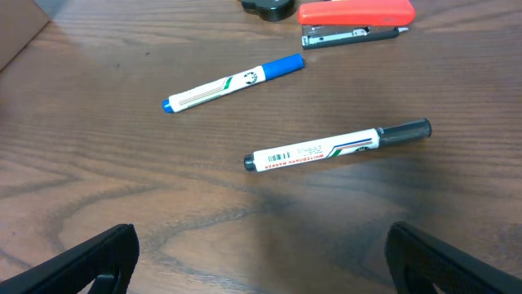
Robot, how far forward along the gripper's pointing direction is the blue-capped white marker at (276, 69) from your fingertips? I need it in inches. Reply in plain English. The fingertips would draw even with the blue-capped white marker at (276, 69) after a forward move of 7.2 inches.
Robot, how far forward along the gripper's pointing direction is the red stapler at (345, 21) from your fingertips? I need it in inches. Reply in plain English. The fingertips would draw even with the red stapler at (345, 21) after a forward move of 7.7 inches.
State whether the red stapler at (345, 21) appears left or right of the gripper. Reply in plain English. Measured against the claw, the red stapler at (345, 21) lies right.
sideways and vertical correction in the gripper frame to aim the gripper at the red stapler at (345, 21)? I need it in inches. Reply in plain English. The alignment correction needed for the red stapler at (345, 21) in gripper coordinates is 3.1 inches right and 2.9 inches up.
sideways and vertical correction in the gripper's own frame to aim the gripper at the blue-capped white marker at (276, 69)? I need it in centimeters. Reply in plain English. The sideways and vertical offset from the gripper's axis to the blue-capped white marker at (276, 69) is 1.5 centimeters right and 3.4 centimeters up.
